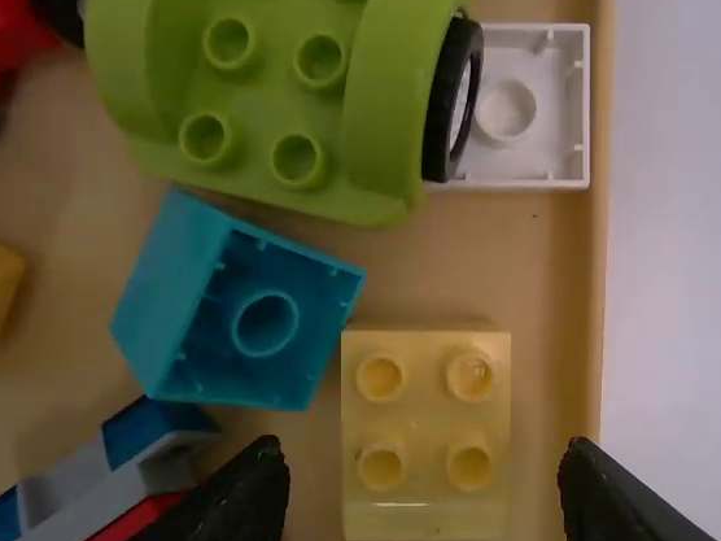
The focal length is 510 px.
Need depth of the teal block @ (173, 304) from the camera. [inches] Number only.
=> 3.4
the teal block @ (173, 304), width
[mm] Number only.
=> 42
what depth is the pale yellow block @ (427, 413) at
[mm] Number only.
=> 96
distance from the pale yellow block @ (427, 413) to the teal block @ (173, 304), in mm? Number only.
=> 49
